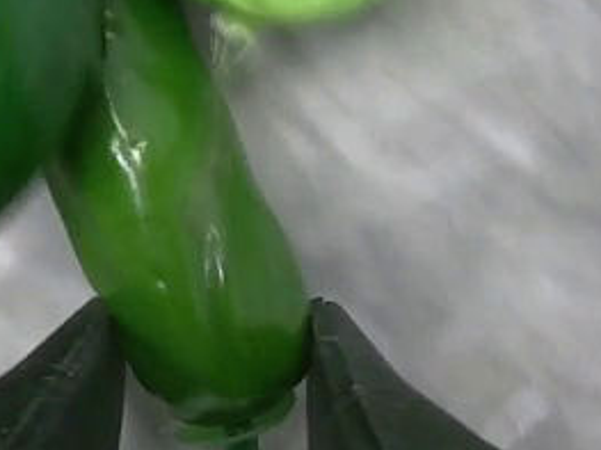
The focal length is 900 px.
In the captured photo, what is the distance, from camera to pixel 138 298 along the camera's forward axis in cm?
12.5

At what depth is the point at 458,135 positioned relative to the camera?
157 millimetres

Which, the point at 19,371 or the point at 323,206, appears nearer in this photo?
the point at 19,371

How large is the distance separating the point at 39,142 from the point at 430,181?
0.075 metres

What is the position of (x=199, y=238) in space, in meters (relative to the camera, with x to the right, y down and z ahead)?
(-0.014, 0.002, 0.123)

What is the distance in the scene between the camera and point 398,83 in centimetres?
15.5

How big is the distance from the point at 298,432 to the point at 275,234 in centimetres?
4.4

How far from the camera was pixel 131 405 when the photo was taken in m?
0.156

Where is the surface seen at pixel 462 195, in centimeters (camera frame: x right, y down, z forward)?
(2.8, -0.5, 15.9)

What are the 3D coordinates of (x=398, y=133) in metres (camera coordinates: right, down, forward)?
(0.017, -0.016, 0.156)

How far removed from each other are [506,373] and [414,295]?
22mm

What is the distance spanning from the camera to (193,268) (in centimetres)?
12.4

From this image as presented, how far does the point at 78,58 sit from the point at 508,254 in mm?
87

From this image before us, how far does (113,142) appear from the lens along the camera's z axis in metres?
0.119

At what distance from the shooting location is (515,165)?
15.9cm

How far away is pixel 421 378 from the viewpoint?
0.162 metres

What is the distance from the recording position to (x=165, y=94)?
12.1 centimetres

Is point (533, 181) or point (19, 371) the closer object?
point (19, 371)

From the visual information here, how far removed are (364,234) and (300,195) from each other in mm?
13

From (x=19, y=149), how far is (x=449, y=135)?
80mm
